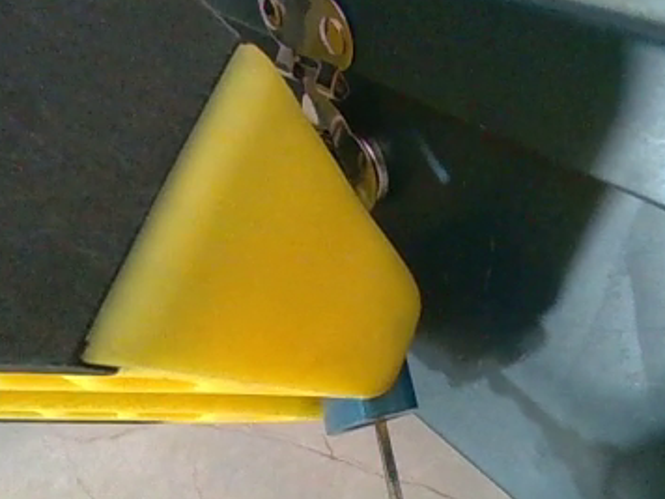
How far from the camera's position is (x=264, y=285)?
0.242ft

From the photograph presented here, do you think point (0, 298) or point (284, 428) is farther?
point (284, 428)

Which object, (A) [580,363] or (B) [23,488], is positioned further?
(B) [23,488]

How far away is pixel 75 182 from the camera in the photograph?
68 millimetres

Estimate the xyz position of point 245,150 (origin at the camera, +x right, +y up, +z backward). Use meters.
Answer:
(-0.008, 0.009, -0.072)

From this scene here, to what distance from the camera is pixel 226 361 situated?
7.1 centimetres

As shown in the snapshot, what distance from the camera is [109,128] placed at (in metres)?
0.07

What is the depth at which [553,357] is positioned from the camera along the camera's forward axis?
0.09 meters

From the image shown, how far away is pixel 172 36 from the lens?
7.4 centimetres

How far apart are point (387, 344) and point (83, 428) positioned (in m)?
0.19

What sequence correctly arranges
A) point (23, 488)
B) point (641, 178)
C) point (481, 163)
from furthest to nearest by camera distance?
1. point (23, 488)
2. point (481, 163)
3. point (641, 178)

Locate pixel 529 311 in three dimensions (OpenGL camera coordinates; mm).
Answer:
(24, -7, -86)

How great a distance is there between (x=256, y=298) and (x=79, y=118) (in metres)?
0.02

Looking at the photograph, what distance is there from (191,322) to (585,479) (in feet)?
0.17

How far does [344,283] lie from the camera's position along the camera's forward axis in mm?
81

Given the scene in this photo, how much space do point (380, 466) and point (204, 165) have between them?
0.439 ft

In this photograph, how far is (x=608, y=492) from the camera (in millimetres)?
84

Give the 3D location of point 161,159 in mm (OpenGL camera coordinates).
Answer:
(-15, 8, -70)

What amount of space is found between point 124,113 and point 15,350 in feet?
0.08

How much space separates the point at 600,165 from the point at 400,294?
0.03 metres

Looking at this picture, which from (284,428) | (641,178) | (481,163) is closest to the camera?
(641,178)

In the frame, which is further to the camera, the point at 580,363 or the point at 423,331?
the point at 423,331

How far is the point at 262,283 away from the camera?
74 millimetres
